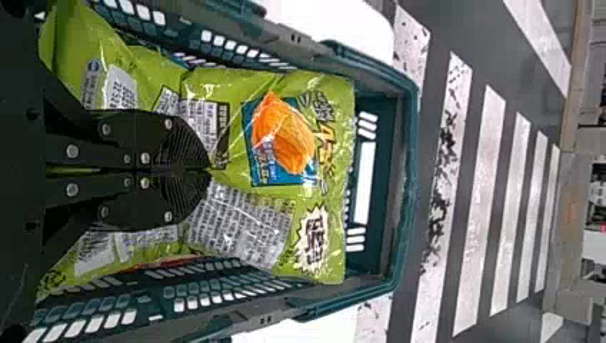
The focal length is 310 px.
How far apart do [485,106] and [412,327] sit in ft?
6.506

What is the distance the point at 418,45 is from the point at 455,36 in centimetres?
54.3

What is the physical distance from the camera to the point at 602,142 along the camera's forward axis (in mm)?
4876

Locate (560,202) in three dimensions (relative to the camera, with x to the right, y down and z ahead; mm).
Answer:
(4310, 539, 5132)

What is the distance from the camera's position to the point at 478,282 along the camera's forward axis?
9.765 ft

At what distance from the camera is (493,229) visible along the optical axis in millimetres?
3158

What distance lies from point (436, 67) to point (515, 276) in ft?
10.263

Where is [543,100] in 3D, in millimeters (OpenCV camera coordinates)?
(3170, -915, 4044)

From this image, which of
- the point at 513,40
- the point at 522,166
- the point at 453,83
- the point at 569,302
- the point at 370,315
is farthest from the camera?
the point at 569,302

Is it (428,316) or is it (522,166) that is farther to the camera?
(522,166)

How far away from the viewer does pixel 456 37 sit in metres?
2.304

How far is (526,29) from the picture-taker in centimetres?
335.2

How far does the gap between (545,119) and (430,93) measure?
3.157m

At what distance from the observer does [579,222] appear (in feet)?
18.896

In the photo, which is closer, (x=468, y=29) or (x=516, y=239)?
(x=468, y=29)

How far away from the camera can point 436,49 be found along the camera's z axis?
2.120 metres

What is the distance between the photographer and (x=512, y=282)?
12.338ft

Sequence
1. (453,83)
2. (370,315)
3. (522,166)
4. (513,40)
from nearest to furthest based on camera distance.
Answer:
(370,315), (453,83), (513,40), (522,166)

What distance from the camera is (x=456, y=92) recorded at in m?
2.361

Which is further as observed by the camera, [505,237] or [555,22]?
[555,22]

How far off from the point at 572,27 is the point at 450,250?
4736 millimetres

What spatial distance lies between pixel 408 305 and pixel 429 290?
11.79 inches

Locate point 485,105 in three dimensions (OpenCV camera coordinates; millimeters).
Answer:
(1628, -583, 2755)
